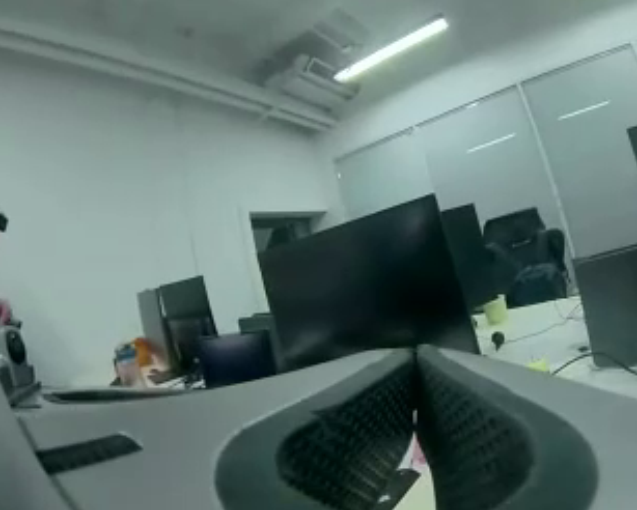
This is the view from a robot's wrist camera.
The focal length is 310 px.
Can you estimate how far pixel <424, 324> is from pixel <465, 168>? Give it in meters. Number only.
2.90
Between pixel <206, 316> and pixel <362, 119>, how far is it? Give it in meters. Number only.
3.04
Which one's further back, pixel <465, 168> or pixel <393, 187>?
pixel <393, 187>
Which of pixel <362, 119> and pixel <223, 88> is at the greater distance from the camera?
pixel <362, 119>
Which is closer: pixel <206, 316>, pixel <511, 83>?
pixel <206, 316>
